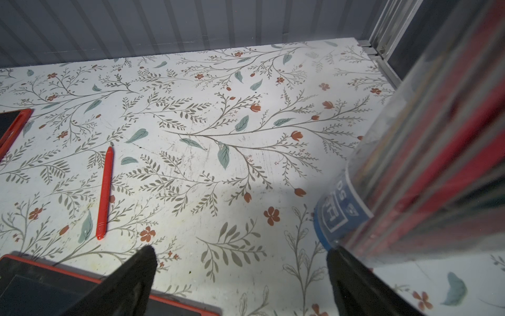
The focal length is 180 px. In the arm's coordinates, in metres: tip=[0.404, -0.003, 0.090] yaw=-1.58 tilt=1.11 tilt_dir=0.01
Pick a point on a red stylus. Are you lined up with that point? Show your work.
Red stylus: at (109, 156)
Spot straight below the gripper: (249, 272)
Offset right in the picture ≈ -0.179 m
Offset up in the picture ≈ 0.118 m
Picture right, in the arm's axes = (cos(yaw), sin(yaw)) = (cos(-1.58), sin(-1.58)) = (-0.009, -1.000)
Picture up, in the arm's axes = (-sin(yaw), cos(yaw)) = (1.000, -0.009)
Move = offset right × picture right + offset up × picture up = -0.179 × (-0.009, -1.000) + 0.118 × (1.000, -0.009) = (0.120, 0.178) m
New position = tip + move = (0.404, -0.003) + (0.120, 0.178) = (0.524, 0.175) m
Distance to move = √(0.120² + 0.178²) = 0.215 m
Lined up (within 0.02 m)? 0.215 ≥ 0.02, so no
